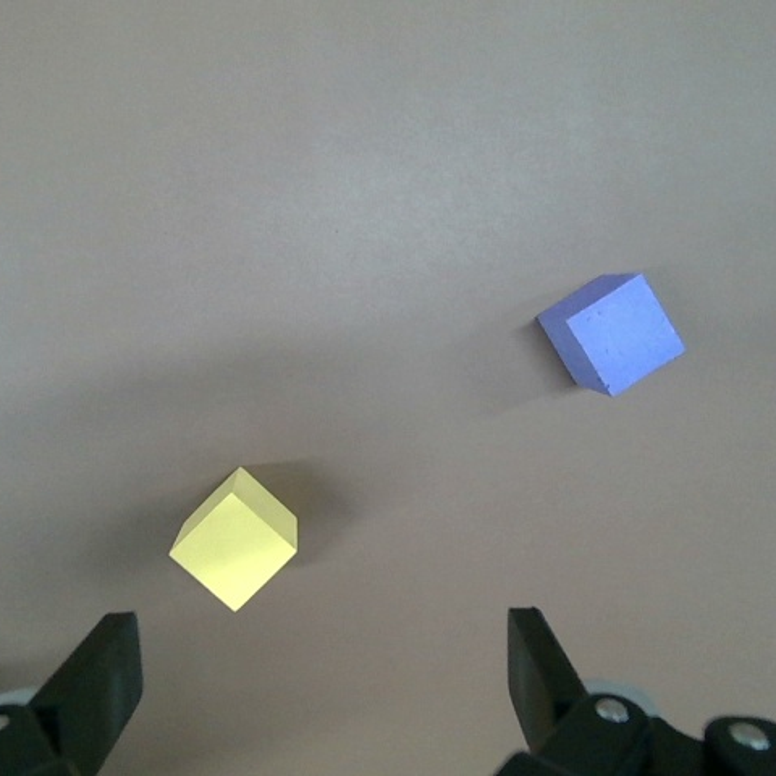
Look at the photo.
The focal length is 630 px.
Q1. Exceeds 3.7 centimetres in width: the small blue matte foam cube located at (610, 330)?
A1. yes

Q2. Tell me how far into the scene the yellow cube located at (240, 537) sits, measured from the camera. A rough figure will do. Don't use digits.
A2. forty-one centimetres

Q3. depth of the small blue matte foam cube located at (610, 330)
A rough figure will do. Don't use digits.
A3. forty-one centimetres

